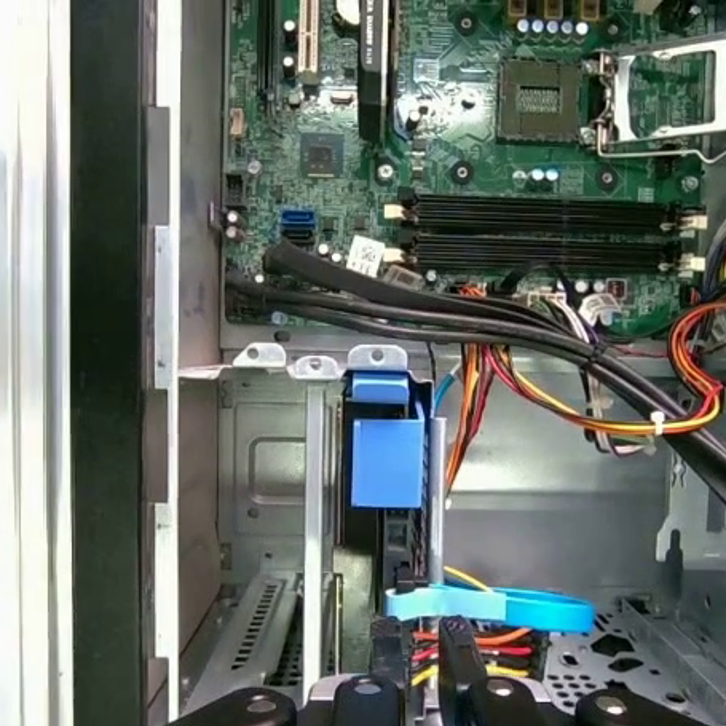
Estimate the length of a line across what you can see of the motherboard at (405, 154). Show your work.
Actual size ~ 24.3 cm
Edges: (226, 146), (701, 169)
Size in pixels = sqrt((701 - 226)**2 + (169 - 146)**2) = 476 px
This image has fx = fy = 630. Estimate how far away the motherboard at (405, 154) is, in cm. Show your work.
Distance = focal length * actual size / size in pixels = 630 * 24.3 / 476 = 32.2 cm
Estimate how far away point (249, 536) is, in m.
0.340
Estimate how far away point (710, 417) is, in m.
0.247
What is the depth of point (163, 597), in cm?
17.7
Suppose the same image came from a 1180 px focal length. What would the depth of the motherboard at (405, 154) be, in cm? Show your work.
Distance = focal length * actual size / size in pixels = 1180 * 24.3 / 476 = 60.2 cm
